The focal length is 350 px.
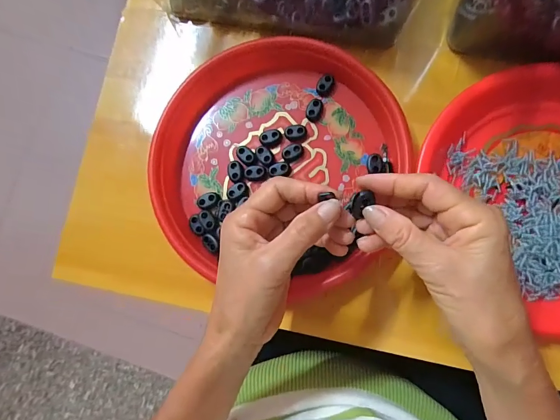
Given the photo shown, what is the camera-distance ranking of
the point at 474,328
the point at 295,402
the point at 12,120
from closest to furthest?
the point at 474,328
the point at 295,402
the point at 12,120

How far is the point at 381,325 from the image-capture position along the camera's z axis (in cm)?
32.2

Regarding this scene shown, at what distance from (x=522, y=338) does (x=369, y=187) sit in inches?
4.92

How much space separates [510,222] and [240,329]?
0.835 ft

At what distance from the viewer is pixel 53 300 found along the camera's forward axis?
91.3 cm

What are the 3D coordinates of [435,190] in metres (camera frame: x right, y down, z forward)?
(0.098, -0.012, 0.215)

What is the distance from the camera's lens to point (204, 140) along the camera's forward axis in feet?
1.20

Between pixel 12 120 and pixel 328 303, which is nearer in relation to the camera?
pixel 328 303

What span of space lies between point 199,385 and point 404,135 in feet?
0.85

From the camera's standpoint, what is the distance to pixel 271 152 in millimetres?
350

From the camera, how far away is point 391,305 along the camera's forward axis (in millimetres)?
319

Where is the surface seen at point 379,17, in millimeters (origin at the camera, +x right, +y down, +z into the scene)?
(90, -172, 309)

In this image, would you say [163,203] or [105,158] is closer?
[163,203]

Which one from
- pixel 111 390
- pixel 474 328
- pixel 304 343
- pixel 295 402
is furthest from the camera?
pixel 111 390

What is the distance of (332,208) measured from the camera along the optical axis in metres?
0.23

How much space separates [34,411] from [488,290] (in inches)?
43.18

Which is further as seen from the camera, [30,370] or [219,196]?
[30,370]

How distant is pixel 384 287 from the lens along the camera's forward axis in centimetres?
32.1

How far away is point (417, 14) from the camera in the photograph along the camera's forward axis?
1.441 ft

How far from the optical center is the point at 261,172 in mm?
347

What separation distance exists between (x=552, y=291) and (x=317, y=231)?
0.23 metres

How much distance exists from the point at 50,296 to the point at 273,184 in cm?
90.0

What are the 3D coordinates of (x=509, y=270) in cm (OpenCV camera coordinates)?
(13.3, 3.5, 19.5)
